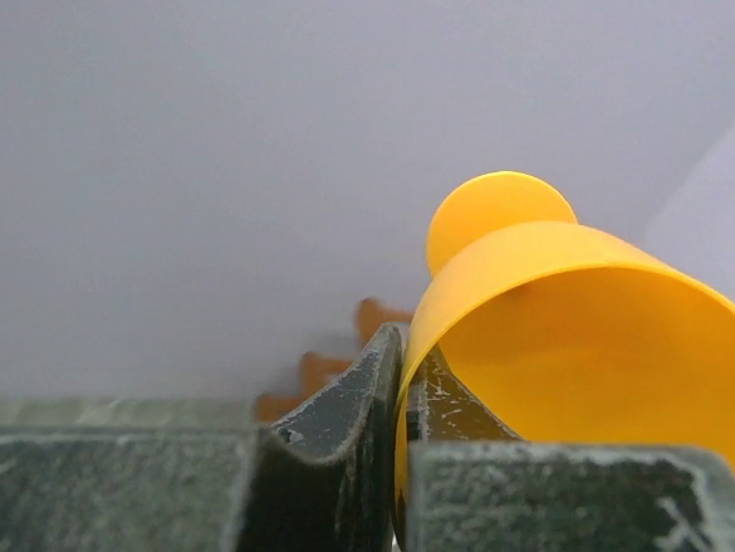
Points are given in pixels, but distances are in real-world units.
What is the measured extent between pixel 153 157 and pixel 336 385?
0.527 metres

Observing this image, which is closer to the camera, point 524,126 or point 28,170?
point 28,170

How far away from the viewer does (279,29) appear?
0.525 metres

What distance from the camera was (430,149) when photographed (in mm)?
660

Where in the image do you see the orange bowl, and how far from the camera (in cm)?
[603, 347], 16.2 cm

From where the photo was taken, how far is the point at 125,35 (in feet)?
1.612

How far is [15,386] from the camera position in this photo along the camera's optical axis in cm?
68.5

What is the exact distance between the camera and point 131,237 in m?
0.616

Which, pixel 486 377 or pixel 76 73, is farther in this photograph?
pixel 76 73

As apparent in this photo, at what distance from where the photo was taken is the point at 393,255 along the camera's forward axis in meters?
0.752

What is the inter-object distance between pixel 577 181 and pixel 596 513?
0.813 meters

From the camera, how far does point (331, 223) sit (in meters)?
0.686

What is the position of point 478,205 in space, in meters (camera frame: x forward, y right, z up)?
(0.250, 0.052, 0.033)

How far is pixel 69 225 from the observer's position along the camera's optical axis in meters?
0.587

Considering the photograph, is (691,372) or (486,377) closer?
(691,372)

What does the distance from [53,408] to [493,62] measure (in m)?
0.669

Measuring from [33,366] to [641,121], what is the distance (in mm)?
848

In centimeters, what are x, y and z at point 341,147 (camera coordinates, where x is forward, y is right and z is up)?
(62.5, -2.8, 14.6)
